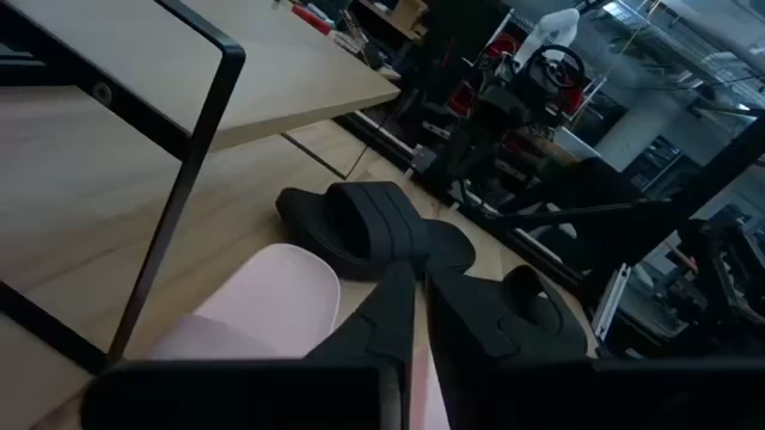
TCP lateral offset to the black slide at pixel (356, 225) (inches) ... 1.5 to the left
fingertips to the black slide at pixel (356, 225) along approach axis (inches) ... 10.3
